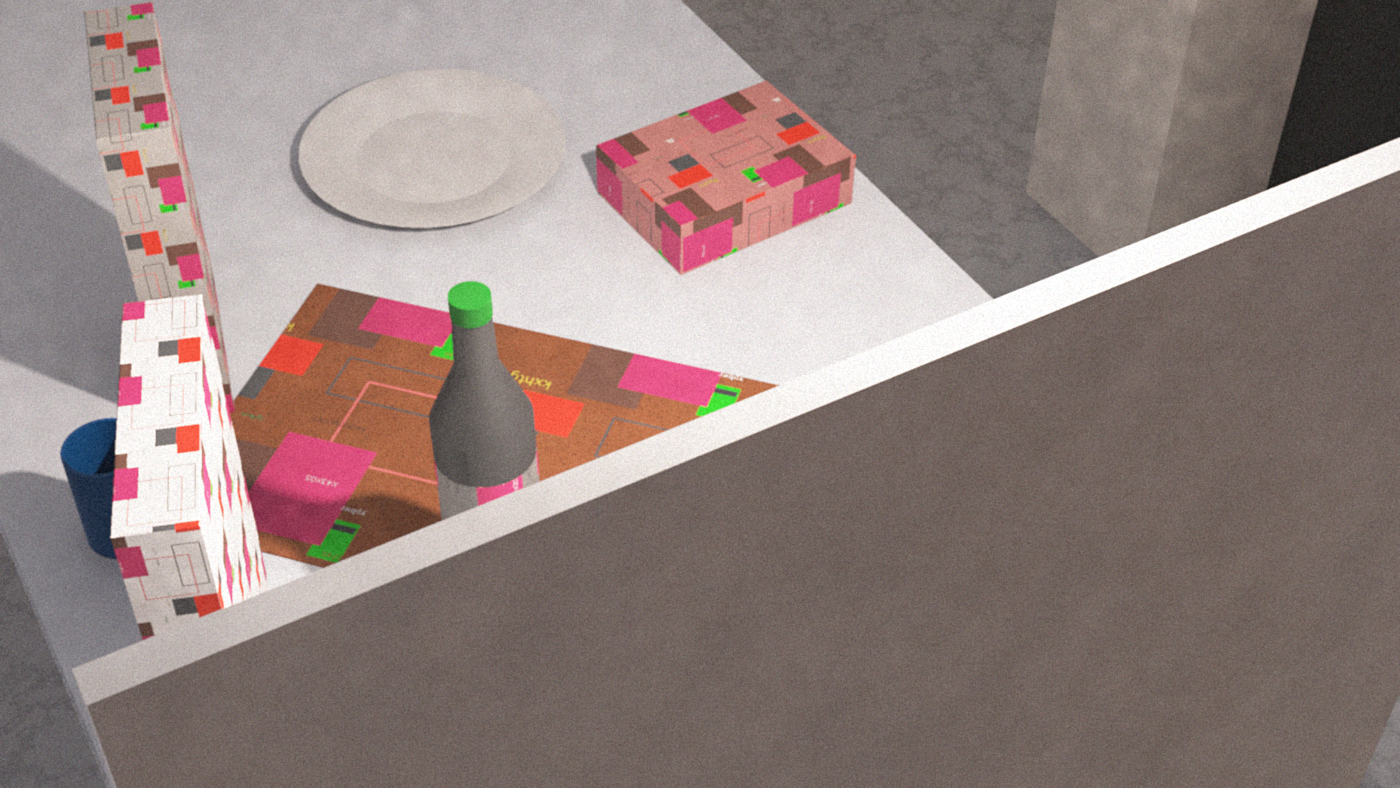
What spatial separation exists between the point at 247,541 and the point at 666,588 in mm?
611

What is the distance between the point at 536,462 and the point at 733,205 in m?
0.451

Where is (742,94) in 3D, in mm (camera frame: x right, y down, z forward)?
(42, -299, 1876)

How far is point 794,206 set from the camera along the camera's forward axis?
1799mm

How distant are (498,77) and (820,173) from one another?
0.389 meters

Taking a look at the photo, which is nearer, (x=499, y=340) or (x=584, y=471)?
(x=584, y=471)

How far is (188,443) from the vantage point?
1.187 m

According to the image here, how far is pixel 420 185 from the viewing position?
1.856 meters

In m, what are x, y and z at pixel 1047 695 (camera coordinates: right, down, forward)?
(0.210, 0.182, 1.134)

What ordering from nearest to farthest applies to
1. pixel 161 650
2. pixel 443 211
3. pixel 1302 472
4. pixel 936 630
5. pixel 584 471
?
pixel 161 650 < pixel 584 471 < pixel 936 630 < pixel 1302 472 < pixel 443 211

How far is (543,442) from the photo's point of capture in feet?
5.261

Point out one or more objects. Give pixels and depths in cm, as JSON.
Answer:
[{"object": "box", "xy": [149, 164], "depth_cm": 143.5}]

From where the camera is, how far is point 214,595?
1.181 metres

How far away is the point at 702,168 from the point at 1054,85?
134.1cm

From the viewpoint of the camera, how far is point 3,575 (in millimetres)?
2534

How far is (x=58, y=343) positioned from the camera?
5.550 feet

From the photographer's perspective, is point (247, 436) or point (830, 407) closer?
point (830, 407)

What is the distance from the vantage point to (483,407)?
1323 millimetres
